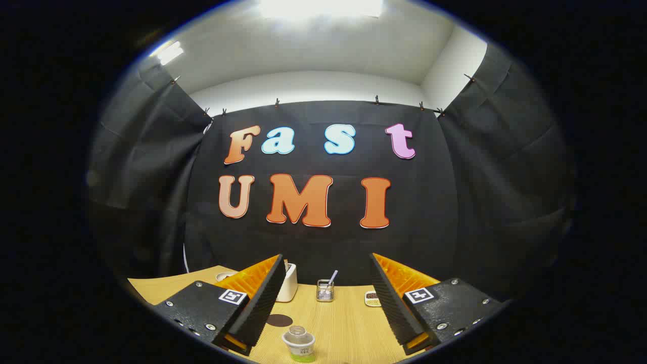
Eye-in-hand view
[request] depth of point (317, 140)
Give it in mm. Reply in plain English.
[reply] It's about 945 mm away.
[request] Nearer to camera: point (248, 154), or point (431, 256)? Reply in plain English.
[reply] Point (431, 256) is closest.
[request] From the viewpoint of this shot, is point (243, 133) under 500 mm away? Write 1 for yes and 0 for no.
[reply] 0
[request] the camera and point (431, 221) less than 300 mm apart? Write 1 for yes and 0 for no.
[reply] 0
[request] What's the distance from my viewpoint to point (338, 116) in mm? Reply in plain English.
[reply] 1006 mm, roughly.
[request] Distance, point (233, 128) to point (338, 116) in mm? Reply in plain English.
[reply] Roughly 848 mm.
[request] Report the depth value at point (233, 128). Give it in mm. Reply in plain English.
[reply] I'd say 1107 mm.
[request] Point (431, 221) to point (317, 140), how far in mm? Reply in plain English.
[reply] Around 831 mm.
